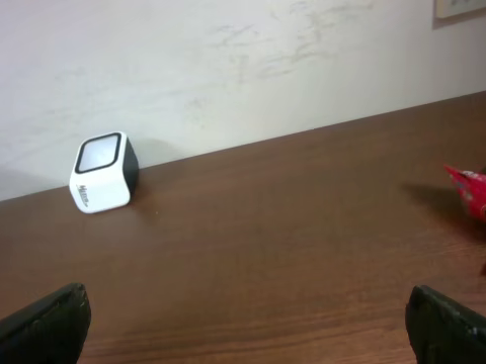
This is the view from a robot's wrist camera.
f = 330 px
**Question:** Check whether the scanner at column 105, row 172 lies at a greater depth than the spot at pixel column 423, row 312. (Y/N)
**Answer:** Y

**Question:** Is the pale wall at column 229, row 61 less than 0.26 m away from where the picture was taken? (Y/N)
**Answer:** N

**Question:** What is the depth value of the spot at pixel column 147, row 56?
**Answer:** 0.56 m

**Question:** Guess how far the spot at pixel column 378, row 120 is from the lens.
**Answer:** 0.59 m

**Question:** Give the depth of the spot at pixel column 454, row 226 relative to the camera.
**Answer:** 0.33 m

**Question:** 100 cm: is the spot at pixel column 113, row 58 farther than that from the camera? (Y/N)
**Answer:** N

